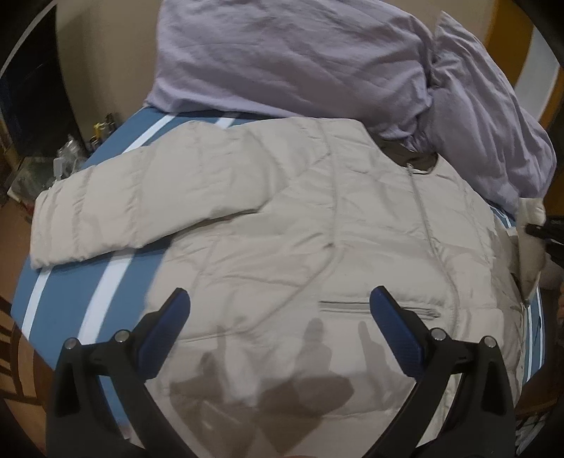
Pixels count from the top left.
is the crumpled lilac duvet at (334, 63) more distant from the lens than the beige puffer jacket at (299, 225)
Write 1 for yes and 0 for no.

1

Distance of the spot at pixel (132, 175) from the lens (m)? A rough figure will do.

about 0.24 m

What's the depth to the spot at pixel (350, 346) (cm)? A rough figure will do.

about 14 cm

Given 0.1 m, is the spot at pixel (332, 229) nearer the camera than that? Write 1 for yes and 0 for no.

0

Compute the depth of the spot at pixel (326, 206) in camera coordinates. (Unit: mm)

about 244 mm

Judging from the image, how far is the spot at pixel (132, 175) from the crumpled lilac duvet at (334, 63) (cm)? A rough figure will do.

about 37 cm

